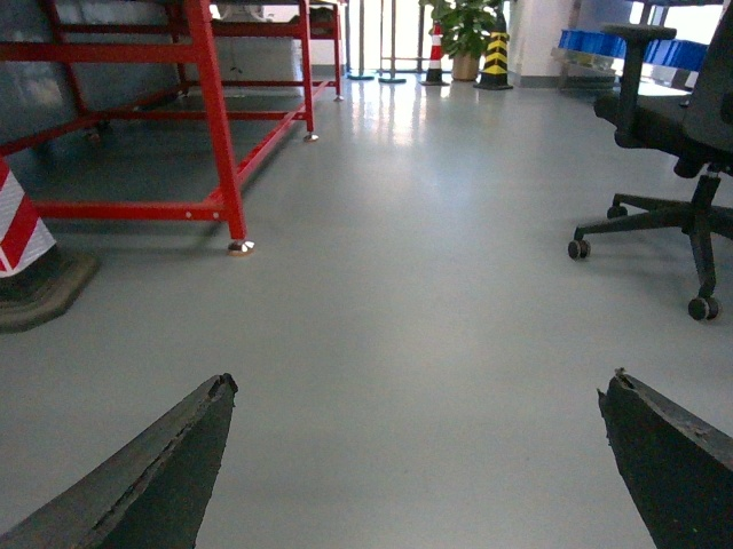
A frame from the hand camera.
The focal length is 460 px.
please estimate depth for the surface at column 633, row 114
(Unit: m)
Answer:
1.192 m
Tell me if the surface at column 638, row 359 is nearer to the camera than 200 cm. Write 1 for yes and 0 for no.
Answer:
1
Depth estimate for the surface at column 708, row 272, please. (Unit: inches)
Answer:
44.6 in
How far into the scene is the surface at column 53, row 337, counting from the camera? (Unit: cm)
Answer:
104.1 cm
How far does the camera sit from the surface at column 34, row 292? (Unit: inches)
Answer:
44.6 in
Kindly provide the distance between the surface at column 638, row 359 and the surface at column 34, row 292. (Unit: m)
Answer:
1.436 m
